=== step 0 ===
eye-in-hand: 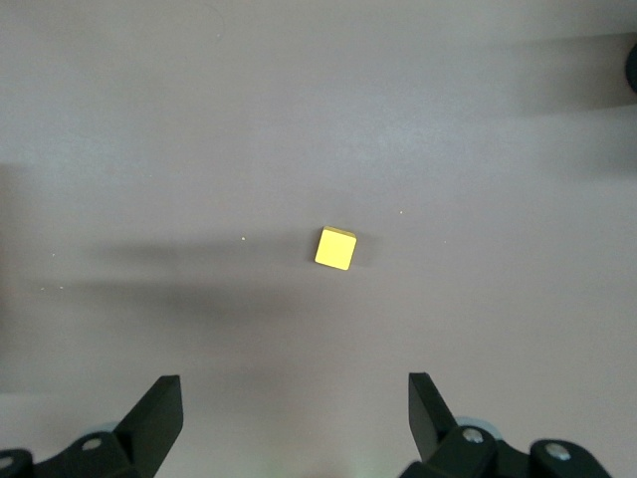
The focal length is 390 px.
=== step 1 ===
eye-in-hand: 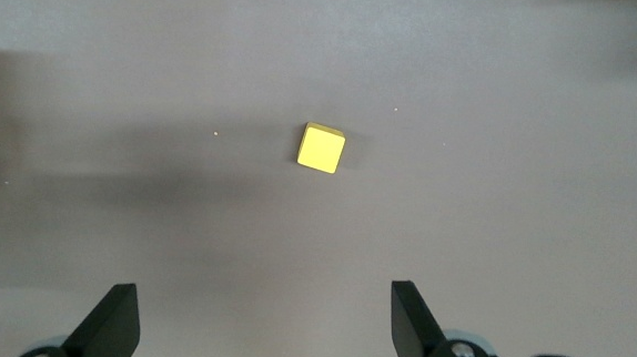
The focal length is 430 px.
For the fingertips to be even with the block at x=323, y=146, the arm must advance 38.8 cm.
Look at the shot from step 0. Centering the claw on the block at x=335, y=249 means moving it 3.5 cm to the right and 0.1 cm up.
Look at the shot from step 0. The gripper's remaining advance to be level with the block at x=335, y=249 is 39.9 cm.
